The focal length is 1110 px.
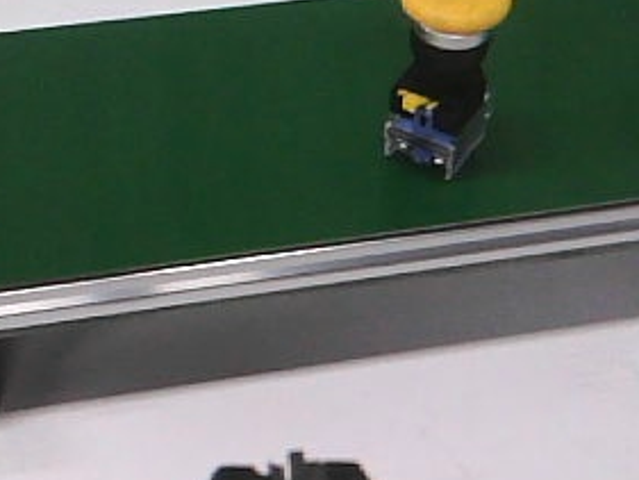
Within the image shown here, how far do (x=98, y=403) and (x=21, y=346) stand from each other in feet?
0.146

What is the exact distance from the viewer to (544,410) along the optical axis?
442 mm

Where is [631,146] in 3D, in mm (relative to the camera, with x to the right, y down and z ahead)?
(122, -36, 444)

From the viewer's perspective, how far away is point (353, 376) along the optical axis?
1.479 ft

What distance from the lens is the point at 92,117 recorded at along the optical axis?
0.450m

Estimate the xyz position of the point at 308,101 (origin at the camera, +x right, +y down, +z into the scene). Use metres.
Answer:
(-0.005, -0.057, 0.461)

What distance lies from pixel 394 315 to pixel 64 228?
147mm

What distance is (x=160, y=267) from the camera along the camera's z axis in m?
0.395

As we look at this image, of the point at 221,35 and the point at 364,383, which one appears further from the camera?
the point at 221,35

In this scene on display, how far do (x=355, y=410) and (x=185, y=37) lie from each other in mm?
178

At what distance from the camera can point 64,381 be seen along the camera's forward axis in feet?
1.453

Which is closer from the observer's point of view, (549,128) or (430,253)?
(430,253)

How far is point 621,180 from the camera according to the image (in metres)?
0.431

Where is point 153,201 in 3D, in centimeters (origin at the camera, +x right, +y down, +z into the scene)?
(-6.3, -1.5, 41.8)

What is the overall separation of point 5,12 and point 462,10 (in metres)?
0.321

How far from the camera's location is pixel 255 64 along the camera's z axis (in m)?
0.476

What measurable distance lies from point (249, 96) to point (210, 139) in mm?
30

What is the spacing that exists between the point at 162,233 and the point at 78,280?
0.036 meters

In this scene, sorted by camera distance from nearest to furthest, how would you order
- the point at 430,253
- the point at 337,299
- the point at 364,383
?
the point at 430,253, the point at 364,383, the point at 337,299

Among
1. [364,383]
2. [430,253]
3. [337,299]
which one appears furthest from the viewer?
[337,299]

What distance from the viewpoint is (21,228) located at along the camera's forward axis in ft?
1.332

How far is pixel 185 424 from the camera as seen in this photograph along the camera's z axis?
0.431m
